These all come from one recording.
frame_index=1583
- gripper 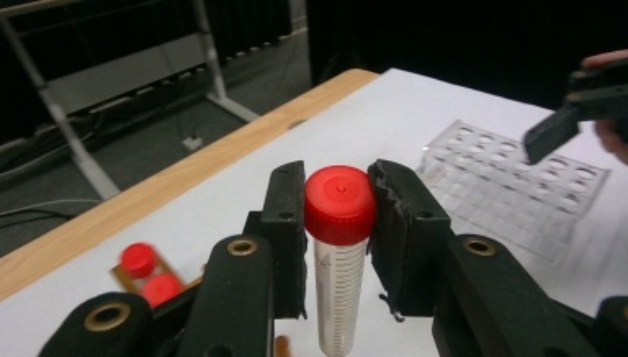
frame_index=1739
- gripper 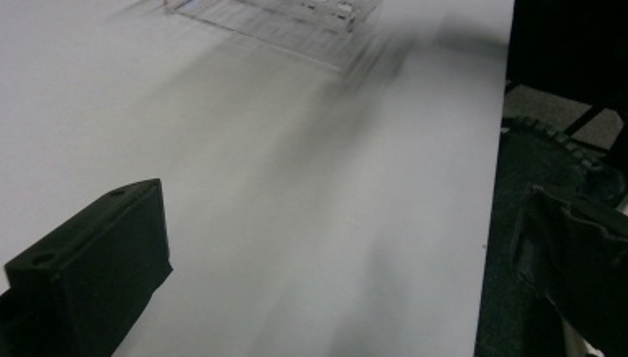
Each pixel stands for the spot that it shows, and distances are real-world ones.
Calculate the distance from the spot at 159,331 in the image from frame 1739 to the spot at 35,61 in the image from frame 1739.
That's roughly 20.2 cm.
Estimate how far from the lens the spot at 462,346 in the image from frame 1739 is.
The camera is 14.2 cm from the spot at 462,346 in the image from frame 1739.
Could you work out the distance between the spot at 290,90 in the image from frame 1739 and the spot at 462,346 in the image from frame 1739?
Somewhere around 17.5 cm.
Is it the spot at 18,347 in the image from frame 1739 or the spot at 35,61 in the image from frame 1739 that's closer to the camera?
The spot at 18,347 in the image from frame 1739 is nearer the lens.
